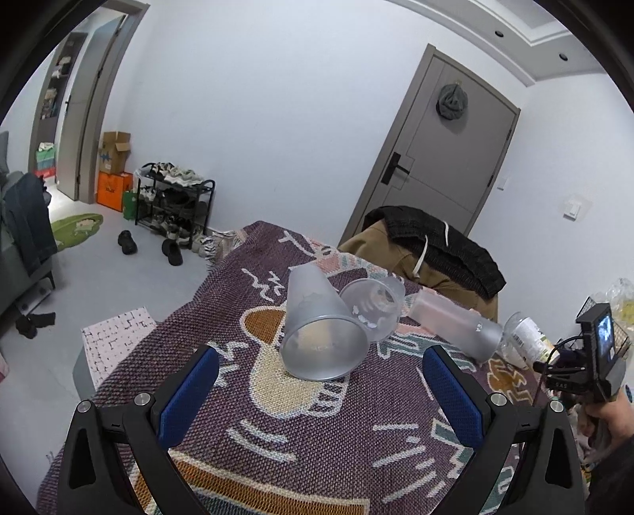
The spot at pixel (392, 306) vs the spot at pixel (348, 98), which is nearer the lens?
When the spot at pixel (392, 306) and the spot at pixel (348, 98) are compared by distance to the camera, the closer is the spot at pixel (392, 306).
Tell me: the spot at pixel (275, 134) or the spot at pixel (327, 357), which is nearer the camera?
Of the spot at pixel (275, 134) and the spot at pixel (327, 357), the one in front from the camera's view is the spot at pixel (327, 357).
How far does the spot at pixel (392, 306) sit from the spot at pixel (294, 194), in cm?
The spot at pixel (294, 194) and the spot at pixel (392, 306) sit about 149cm from each other.
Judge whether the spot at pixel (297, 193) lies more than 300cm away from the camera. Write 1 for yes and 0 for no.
0
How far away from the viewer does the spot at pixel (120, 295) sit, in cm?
Looking through the camera, the spot at pixel (120, 295) is about 100cm away.
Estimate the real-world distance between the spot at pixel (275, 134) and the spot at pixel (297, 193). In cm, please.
The spot at pixel (275, 134) and the spot at pixel (297, 193) are 46cm apart.
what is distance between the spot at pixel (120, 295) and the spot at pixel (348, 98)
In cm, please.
The spot at pixel (120, 295) and the spot at pixel (348, 98) are 183cm apart.
